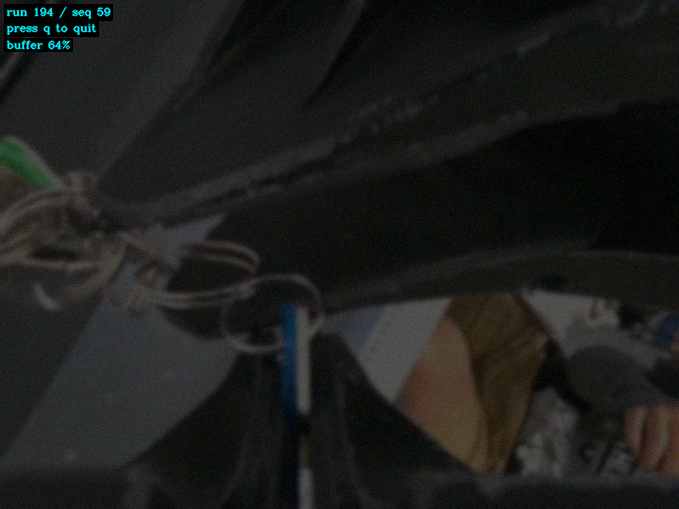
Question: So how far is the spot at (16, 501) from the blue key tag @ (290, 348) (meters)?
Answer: 0.090 m

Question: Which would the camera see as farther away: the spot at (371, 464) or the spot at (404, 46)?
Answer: the spot at (404, 46)

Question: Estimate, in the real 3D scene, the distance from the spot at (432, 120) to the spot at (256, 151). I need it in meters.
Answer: 0.029 m

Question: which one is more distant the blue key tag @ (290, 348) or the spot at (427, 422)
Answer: the spot at (427, 422)

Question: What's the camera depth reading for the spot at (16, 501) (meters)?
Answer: 0.031 m

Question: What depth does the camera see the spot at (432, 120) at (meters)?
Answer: 0.110 m

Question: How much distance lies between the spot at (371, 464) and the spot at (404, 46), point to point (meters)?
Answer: 0.076 m

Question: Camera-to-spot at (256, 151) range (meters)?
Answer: 0.116 m

